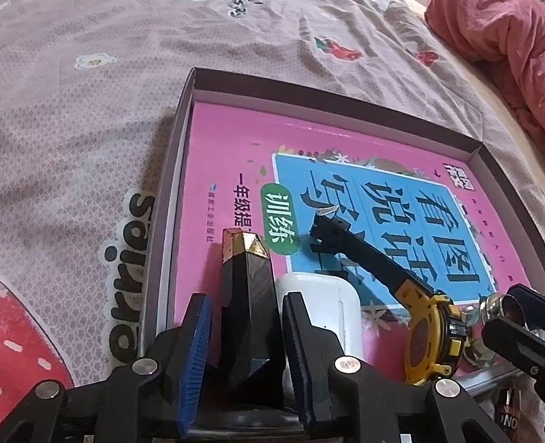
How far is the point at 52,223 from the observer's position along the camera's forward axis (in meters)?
0.142

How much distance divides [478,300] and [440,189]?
10.9 centimetres

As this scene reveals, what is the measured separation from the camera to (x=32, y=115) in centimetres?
16.9

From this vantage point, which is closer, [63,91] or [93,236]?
[93,236]

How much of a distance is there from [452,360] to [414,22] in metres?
0.721

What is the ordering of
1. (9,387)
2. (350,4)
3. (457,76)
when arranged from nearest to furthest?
(9,387) → (457,76) → (350,4)

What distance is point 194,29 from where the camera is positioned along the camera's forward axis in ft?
1.042

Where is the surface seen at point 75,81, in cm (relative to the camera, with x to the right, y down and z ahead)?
(-15.2, -11.0, 20.7)

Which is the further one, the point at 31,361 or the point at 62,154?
the point at 62,154

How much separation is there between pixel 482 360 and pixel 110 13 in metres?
0.475

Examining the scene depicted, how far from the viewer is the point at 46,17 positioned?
255 mm

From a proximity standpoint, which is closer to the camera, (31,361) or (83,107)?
(31,361)

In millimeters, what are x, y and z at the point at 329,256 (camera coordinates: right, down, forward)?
(32, 20, 182)

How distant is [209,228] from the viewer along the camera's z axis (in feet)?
0.559

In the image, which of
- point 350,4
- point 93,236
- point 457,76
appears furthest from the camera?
point 350,4

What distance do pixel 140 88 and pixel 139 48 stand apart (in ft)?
0.250

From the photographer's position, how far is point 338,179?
0.226m

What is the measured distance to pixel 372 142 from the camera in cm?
27.4

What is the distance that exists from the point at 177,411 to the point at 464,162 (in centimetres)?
35.7

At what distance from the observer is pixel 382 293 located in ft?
0.579

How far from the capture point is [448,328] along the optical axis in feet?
0.404

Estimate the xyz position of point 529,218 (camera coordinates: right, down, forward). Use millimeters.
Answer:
(242, -2, 240)

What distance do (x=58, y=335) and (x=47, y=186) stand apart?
8.3 cm
